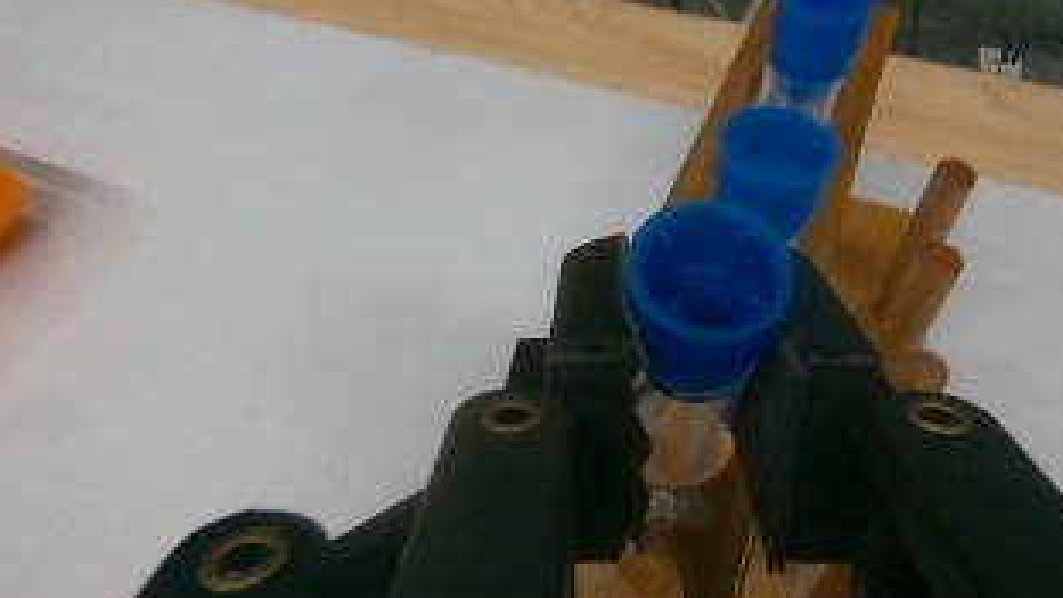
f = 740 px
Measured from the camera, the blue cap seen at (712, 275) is 87 millimeters away.
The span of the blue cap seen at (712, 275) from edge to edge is 18 millimeters.
